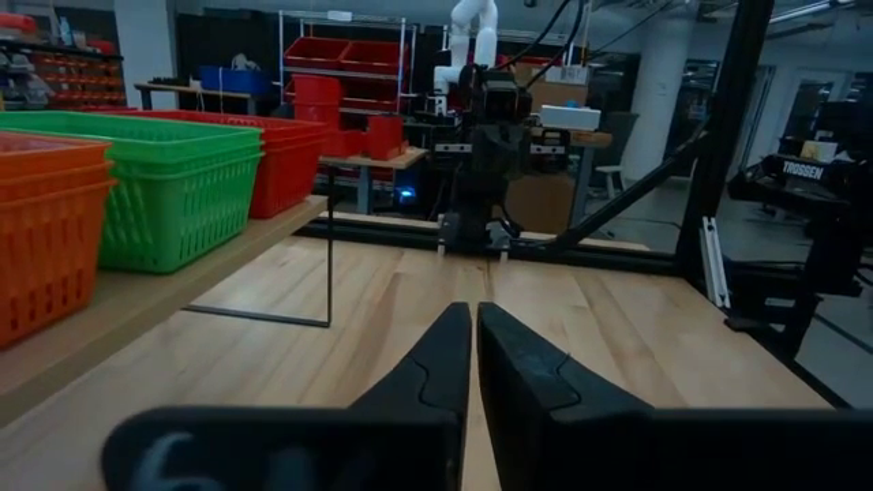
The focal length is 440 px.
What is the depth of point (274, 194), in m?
0.360
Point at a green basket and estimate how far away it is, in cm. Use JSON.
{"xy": [178, 213], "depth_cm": 23.2}
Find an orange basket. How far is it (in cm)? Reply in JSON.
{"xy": [49, 222], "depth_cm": 17.0}
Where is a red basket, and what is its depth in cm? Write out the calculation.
Pixel: (314, 52)
Edge pixels: (287, 50), (341, 55)
Span in the image = sqrt((341 - 287)**2 + (55 - 50)**2) = 54 px
Actual span ~ 59.4 cm
Depth = focal length * actual span / span in the image = 440 * 59.4 / 54 = 484.0 cm
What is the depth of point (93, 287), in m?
0.221
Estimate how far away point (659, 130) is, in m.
5.007
